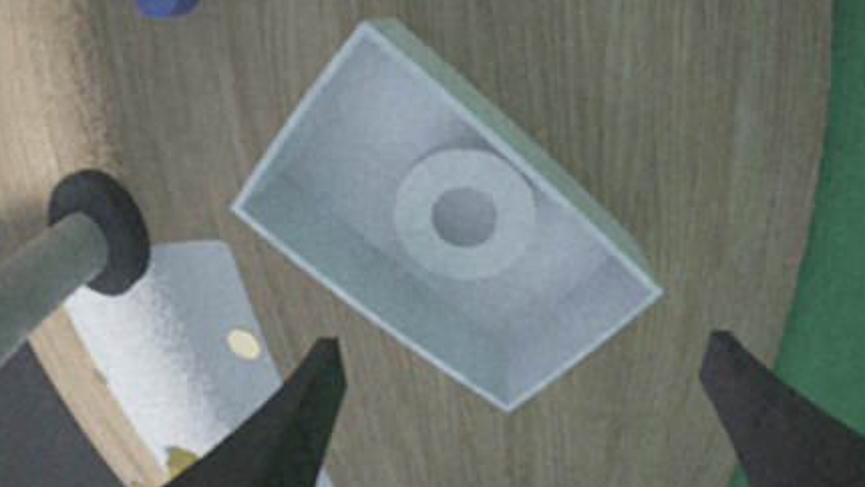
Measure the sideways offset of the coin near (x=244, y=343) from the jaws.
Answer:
left by 174mm
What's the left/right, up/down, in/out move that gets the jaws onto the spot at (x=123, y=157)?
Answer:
left by 236mm / up by 13mm / forward by 157mm
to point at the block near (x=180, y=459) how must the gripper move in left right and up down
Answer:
left by 292mm / down by 264mm
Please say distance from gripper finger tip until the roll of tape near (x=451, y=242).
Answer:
approximately 139mm
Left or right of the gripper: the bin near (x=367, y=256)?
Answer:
left
